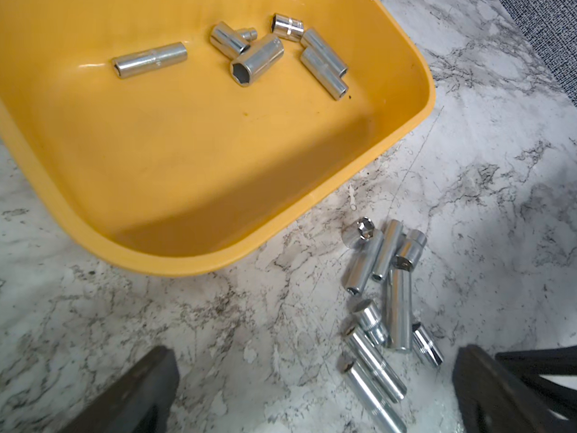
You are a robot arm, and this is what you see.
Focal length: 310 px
Prompt: Sideways move to line up with the long socket at x=358, y=341, please. In cm, please. Reply in plain English.
Response: Just about 2.7 cm right.

Prompt: Sideways move to line up with the short socket at x=367, y=314, please. In cm, please. Reply in plain English.
Response: Just about 3.5 cm right.

Prompt: Sideways move to line up with the chrome socket at x=144, y=60, please. In cm, please. Reply in plain English.
Response: Just about 10.2 cm left.

Prompt: In the wrist camera's image, what's the vertical gap between the chrome socket at x=144, y=60 and the gripper's pointing direction in cm? Reply in plain English.
Response: Should be 6.4 cm up.

Prompt: Along the gripper's pointing direction, how far is the fingertip plane from the short socket at x=367, y=314 in cm? Reply in plain English.
Response: 7.3 cm.

Prompt: How far does the arm still need to advance before the fingertips are even with the chrome socket at x=144, y=60 in cm? Reply in plain English.
Response: 14.2 cm ahead.

Prompt: How much further along its pointing direction must the tool tip go to reach the level of the long socket at x=358, y=341 in cm? Reply in plain English.
Response: Roughly 6.0 cm.

